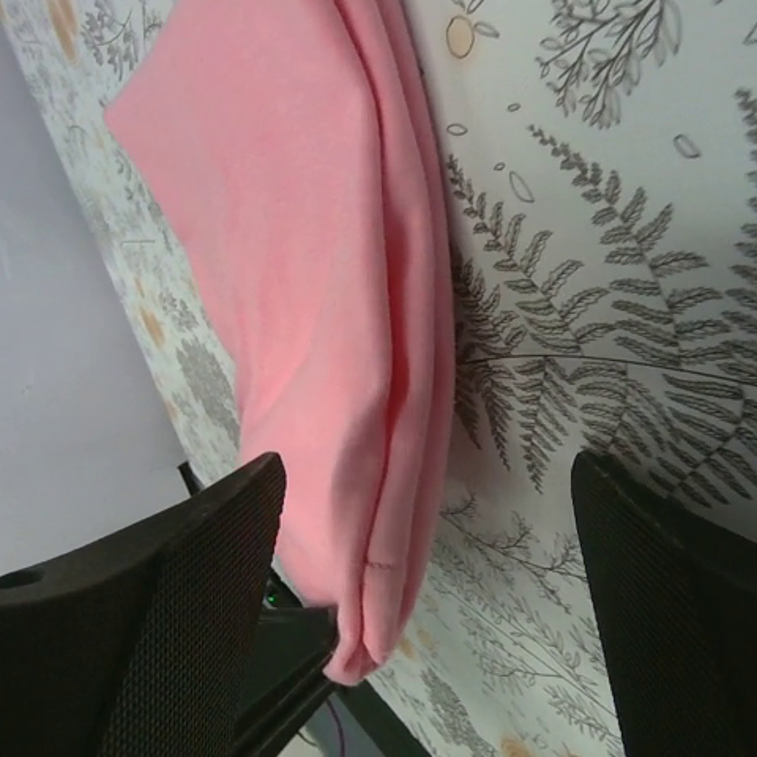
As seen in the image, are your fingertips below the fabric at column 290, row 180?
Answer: Yep.
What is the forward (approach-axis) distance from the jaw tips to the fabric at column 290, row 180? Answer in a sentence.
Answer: The forward offset of the fabric at column 290, row 180 from the gripper's fingertips along the tool axis is 7.9 cm.
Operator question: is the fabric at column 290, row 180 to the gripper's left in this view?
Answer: yep
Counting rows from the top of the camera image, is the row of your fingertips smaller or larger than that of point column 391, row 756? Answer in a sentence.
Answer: The row number is smaller for the fingertips.
